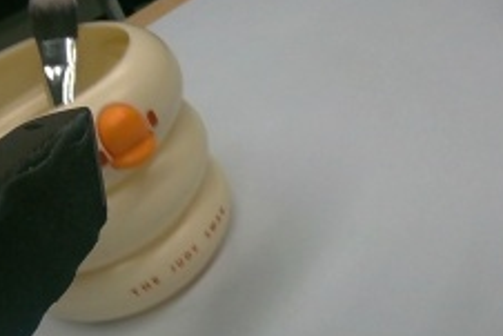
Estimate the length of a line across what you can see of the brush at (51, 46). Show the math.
Physical size: about 1.6 cm
Opposite edges: (38, 46), (76, 46)
Apparent size = 76 - 38 = 38 px
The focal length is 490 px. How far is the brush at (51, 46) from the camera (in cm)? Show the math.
Depth = focal length * physical size / apparent size = 490 * 1.6 / 38 = 20.6 cm
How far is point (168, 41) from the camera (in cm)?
43.7
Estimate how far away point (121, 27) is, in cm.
20.1
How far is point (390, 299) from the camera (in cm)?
18.8
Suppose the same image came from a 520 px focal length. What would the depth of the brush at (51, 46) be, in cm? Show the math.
Depth = focal length * physical size / apparent size = 520 * 1.6 / 38 = 21.9 cm
